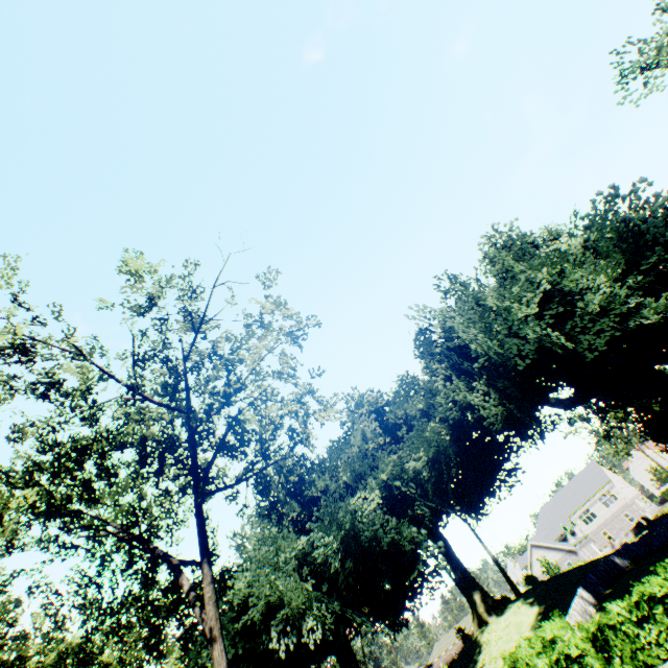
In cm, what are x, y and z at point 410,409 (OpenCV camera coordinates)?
(1053, 1039, 4584)

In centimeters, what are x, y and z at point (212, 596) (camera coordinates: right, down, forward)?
(-472, 1019, 1296)

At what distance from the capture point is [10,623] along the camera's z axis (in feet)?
79.5

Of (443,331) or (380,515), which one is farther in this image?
(443,331)

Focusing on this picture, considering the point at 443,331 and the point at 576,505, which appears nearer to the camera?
the point at 443,331

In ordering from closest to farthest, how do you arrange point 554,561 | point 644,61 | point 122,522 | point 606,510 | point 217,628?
point 217,628
point 122,522
point 644,61
point 554,561
point 606,510

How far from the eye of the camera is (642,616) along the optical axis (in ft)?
43.0

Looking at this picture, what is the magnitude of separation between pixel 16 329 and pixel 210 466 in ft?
30.6

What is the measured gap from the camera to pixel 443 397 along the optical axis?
2669 centimetres

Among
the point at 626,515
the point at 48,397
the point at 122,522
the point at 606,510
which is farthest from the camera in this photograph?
the point at 626,515

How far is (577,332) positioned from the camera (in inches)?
803

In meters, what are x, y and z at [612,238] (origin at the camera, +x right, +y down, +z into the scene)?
(18.30, -6.28, 21.97)

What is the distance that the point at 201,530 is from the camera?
14094 mm

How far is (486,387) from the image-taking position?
26953 millimetres

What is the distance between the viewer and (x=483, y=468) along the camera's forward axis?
39438mm

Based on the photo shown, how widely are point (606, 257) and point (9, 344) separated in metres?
32.8

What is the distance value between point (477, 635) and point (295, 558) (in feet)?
74.7

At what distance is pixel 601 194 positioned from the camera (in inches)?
898

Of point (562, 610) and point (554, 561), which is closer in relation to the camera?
point (562, 610)

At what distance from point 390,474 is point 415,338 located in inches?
571

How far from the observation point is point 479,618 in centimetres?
3716

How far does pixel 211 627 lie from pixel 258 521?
28214mm

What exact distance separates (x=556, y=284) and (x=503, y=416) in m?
10.1
